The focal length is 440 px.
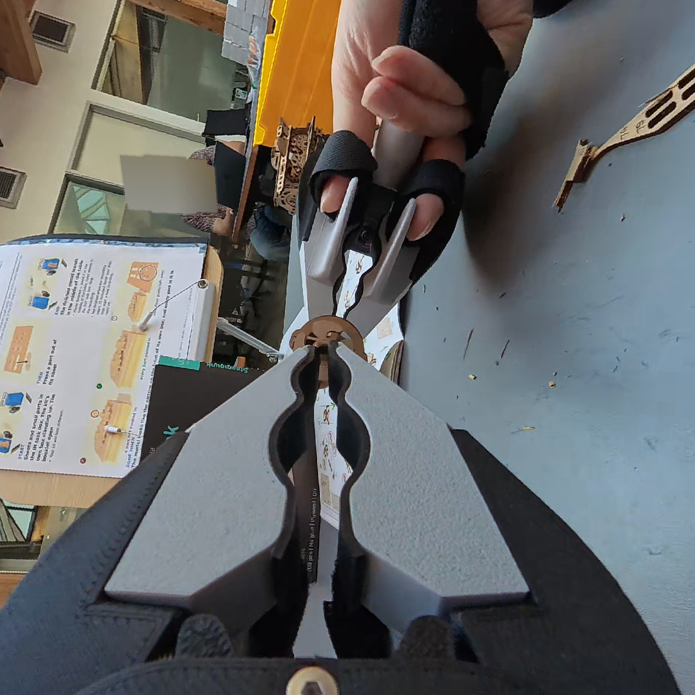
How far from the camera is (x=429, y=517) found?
0.244 ft

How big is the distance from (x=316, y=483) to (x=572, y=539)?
372mm

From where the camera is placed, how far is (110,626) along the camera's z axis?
0.183 ft

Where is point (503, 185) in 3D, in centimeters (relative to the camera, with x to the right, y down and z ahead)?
(8.0, -8.1, 24.3)

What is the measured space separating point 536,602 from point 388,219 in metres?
0.206

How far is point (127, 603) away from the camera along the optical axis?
0.059 meters

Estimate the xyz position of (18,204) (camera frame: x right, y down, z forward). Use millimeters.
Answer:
(-3154, -1332, 4235)

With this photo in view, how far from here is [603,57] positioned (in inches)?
7.77

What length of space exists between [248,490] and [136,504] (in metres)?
0.020

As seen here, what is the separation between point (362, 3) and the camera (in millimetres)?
204

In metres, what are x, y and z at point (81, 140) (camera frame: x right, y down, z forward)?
(-2.863, -2.172, 4.841)

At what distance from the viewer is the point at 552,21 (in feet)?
0.764

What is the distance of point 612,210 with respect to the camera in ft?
0.577

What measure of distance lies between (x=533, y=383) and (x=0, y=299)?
62.1 cm

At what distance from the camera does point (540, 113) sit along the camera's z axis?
22.7cm

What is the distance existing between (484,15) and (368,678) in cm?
23.0

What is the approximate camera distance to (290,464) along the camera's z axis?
10.2cm

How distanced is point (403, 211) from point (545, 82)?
89mm
